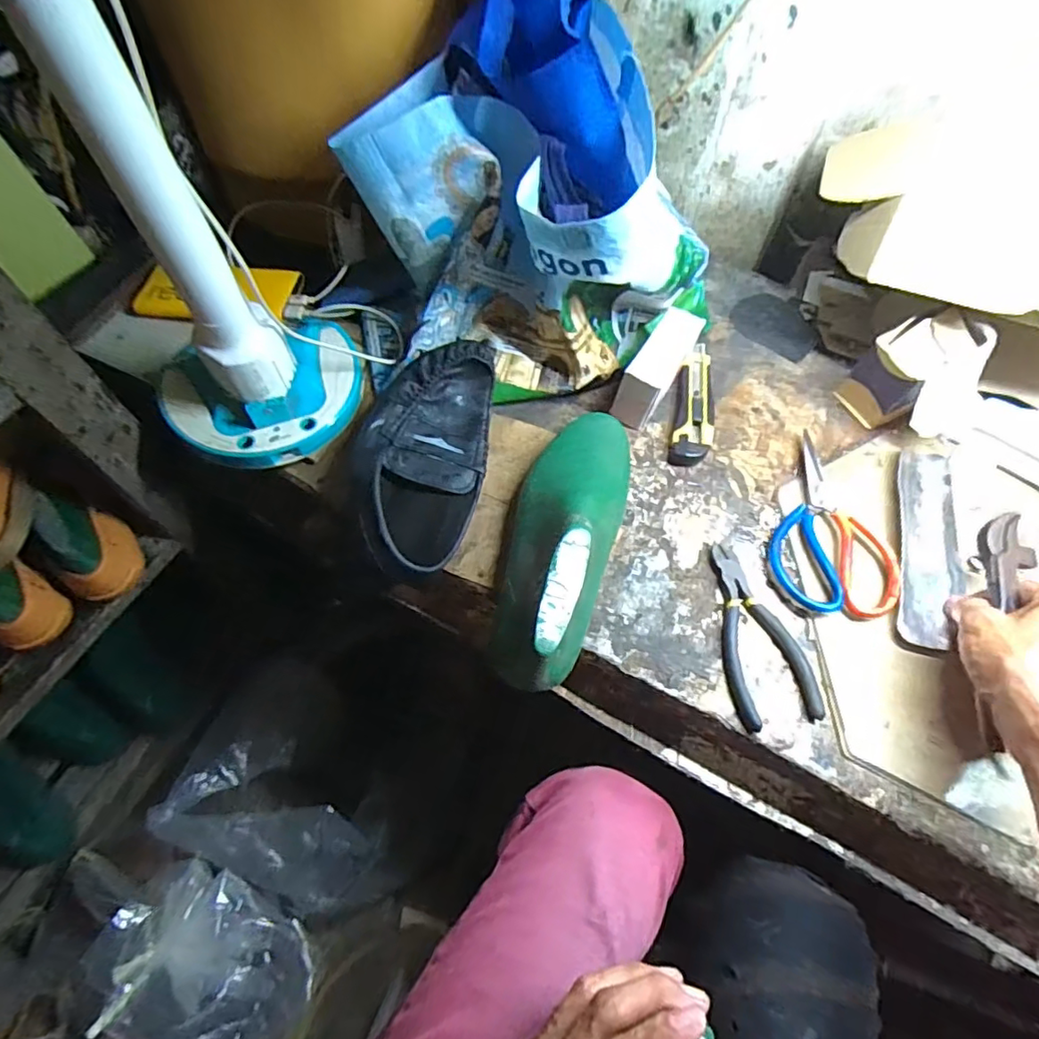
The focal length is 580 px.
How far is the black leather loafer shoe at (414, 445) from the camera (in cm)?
51.8
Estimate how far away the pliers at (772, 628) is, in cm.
47.5
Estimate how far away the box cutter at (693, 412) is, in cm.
59.0
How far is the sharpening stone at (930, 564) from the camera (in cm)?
50.9
